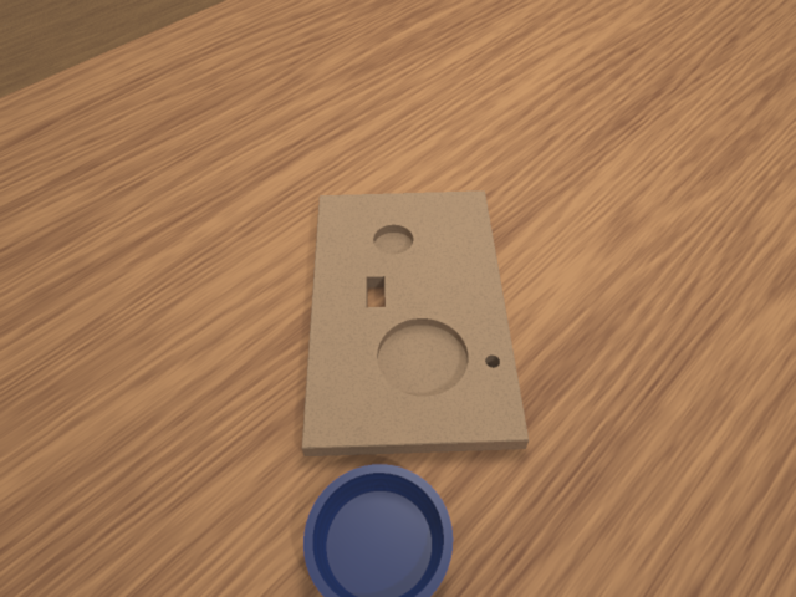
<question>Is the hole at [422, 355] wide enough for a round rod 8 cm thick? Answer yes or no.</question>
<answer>No.</answer>
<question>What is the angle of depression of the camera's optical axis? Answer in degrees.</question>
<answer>52</answer>
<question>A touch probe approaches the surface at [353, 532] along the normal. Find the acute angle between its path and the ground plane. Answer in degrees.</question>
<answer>90</answer>
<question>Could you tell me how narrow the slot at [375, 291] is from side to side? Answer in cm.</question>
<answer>1</answer>
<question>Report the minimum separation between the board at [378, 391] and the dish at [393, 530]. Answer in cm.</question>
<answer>1</answer>
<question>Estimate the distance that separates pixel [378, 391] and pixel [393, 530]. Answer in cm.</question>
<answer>7</answer>
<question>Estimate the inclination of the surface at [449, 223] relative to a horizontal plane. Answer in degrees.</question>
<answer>0</answer>
